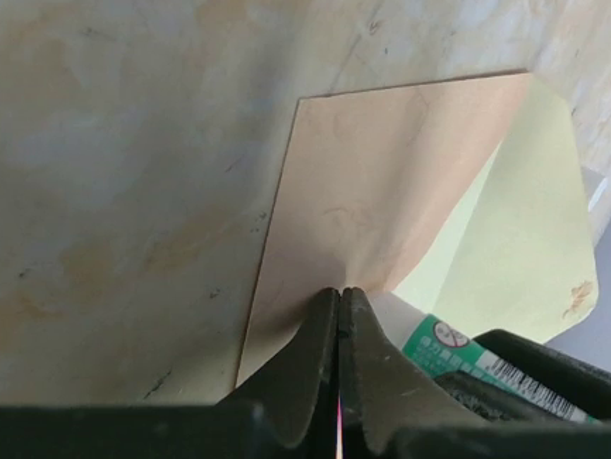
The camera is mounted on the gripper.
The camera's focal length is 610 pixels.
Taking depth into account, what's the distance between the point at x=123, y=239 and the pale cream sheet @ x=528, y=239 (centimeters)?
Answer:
about 16.9 cm
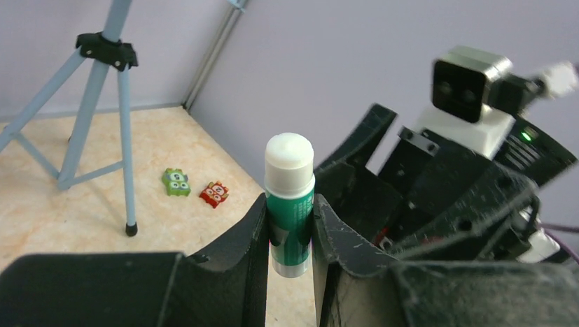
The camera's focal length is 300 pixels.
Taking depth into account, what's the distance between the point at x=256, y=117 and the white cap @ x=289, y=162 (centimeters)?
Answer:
about 82.9 cm
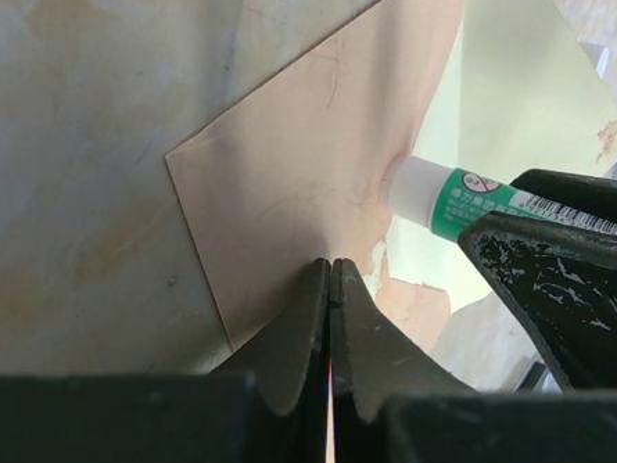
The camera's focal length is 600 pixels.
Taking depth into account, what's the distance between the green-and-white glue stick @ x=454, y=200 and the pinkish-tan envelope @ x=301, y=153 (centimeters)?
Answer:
about 4.6 cm
